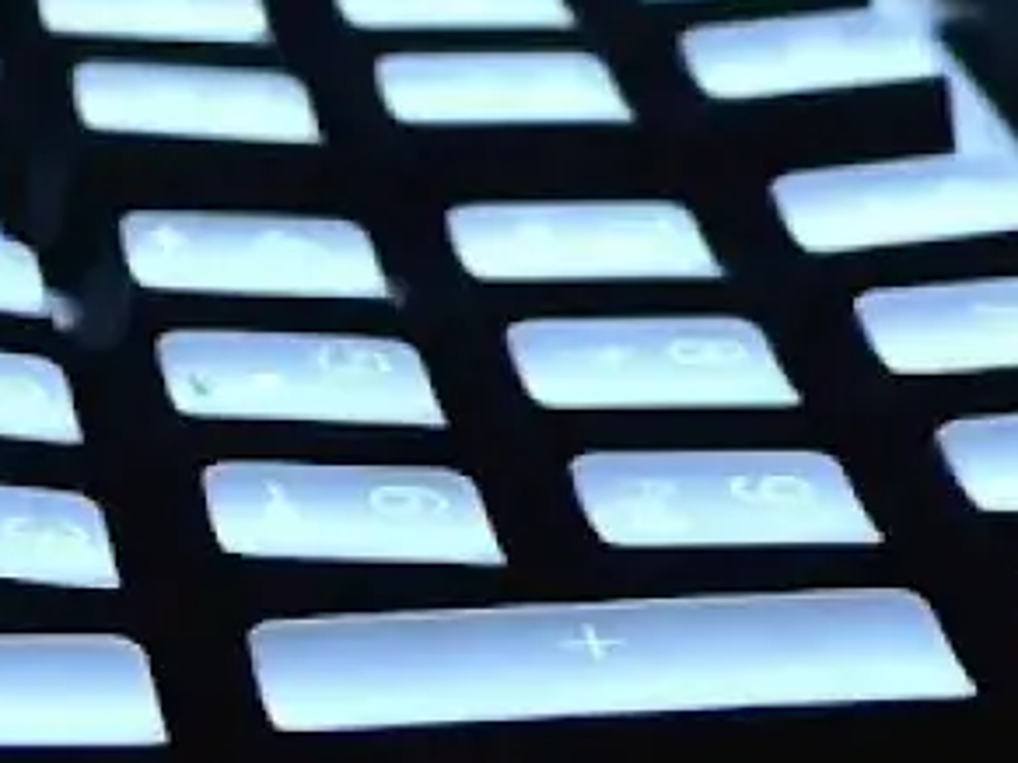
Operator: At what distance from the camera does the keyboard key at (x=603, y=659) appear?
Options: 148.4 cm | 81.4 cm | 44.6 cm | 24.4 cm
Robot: 24.4 cm
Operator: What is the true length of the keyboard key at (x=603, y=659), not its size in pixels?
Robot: 3.2 cm
